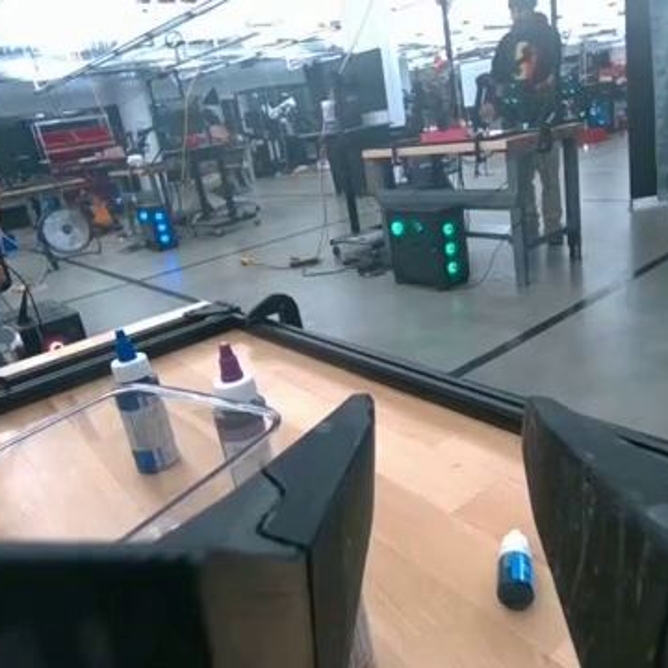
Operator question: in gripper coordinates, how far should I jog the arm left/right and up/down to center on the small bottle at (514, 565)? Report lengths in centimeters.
Right 5.6 cm, down 16.8 cm
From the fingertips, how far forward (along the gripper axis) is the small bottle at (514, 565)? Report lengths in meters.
0.152 m
